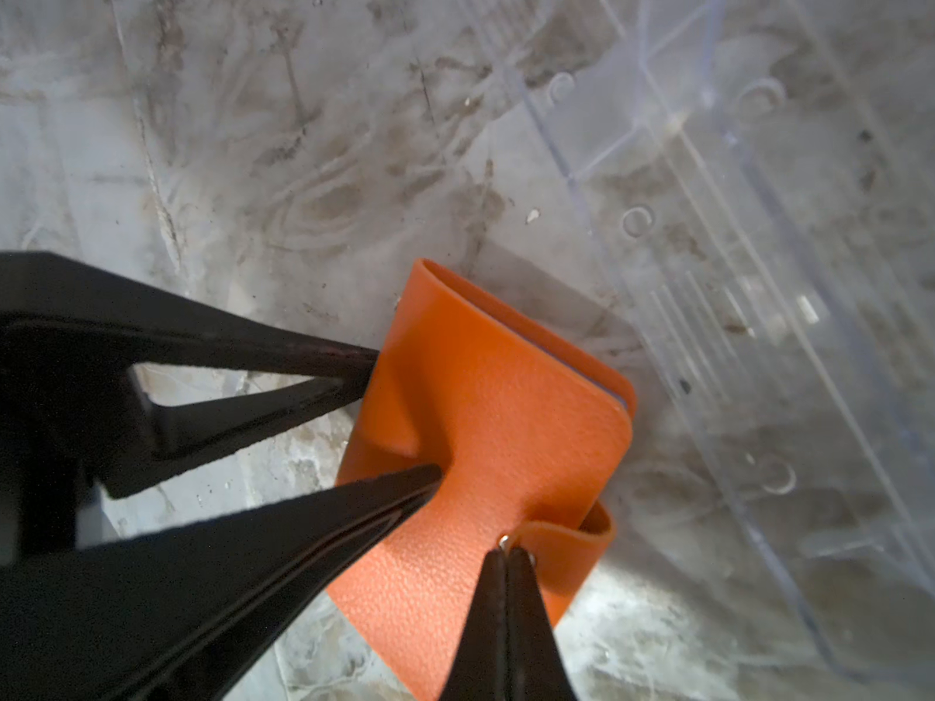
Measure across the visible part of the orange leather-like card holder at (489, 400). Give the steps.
Real size ≈ 8.1 cm
Edges: (346, 451), (606, 547)
Size in the image = √((606 - 346)² + (547 - 451)²) = 277 px
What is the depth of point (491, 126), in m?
0.11
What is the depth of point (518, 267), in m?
0.11
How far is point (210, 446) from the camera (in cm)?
11.1
